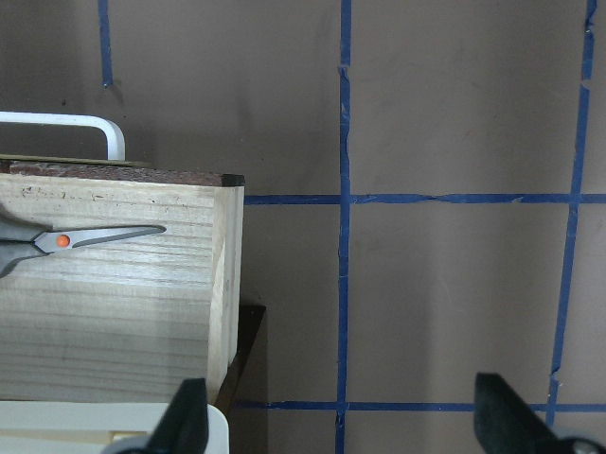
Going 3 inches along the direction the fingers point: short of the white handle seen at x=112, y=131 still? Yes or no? Yes
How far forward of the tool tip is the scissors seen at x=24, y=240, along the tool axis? 7.9 inches
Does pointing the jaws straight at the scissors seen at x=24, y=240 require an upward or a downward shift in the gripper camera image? Up
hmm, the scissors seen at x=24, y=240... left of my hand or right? Left
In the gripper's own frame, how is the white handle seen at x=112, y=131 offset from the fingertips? 5.9 inches left, 4.2 inches up, 6.5 inches forward
